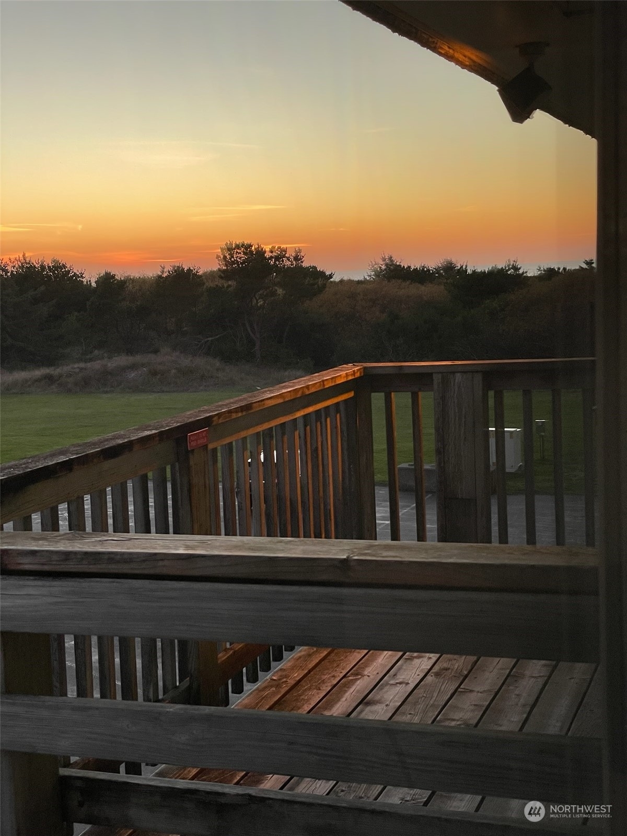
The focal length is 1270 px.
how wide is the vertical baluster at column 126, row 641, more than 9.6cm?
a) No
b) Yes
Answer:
a
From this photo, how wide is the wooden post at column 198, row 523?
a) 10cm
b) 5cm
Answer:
a
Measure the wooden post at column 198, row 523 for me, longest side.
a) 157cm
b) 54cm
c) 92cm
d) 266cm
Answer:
c
